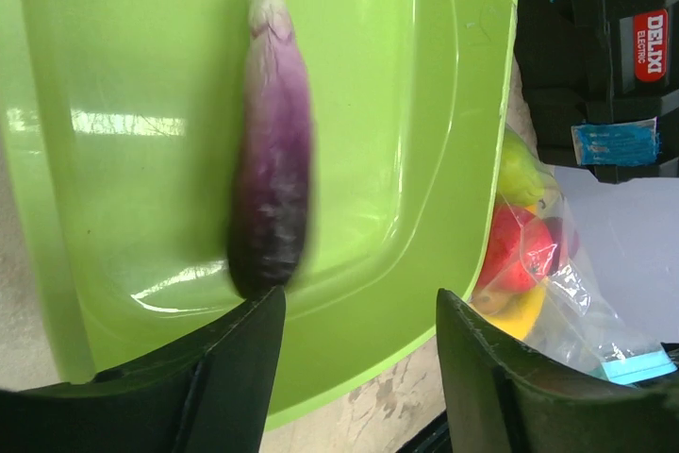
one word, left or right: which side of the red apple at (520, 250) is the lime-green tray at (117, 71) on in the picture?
Left.
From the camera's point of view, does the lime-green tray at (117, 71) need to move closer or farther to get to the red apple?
Farther.
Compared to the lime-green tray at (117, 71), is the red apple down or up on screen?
Down.
